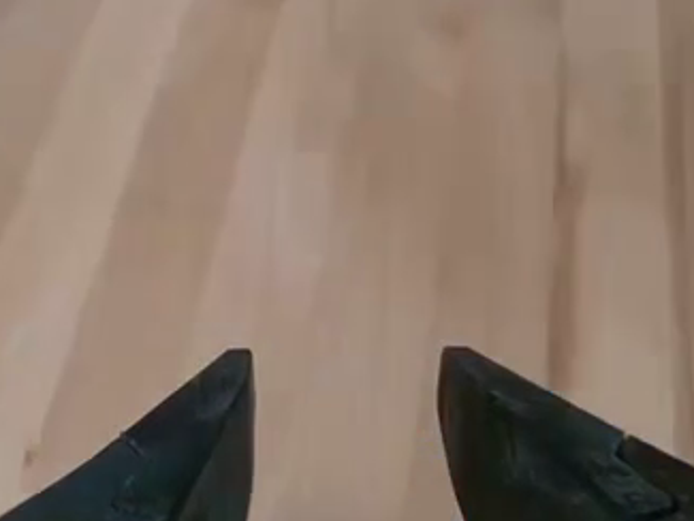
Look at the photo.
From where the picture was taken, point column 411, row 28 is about 0.348 metres away.
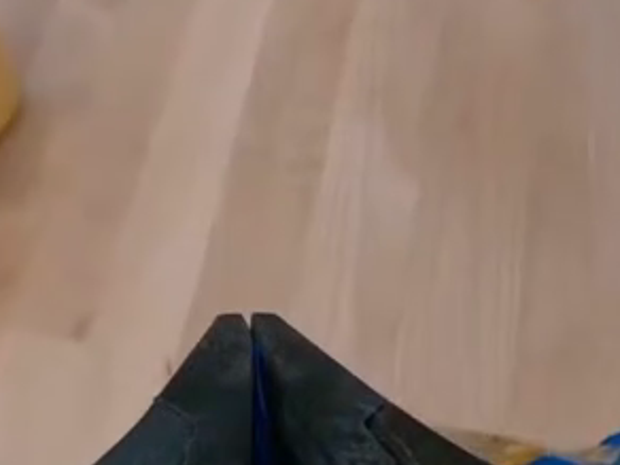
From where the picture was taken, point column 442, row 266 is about 0.314 metres away.
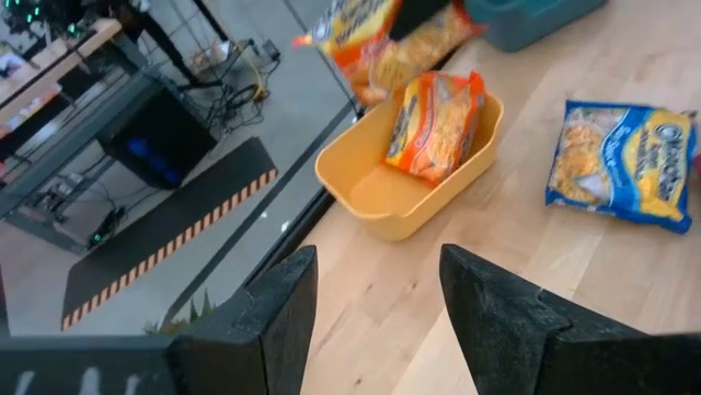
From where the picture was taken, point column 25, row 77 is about 1.987 metres away.
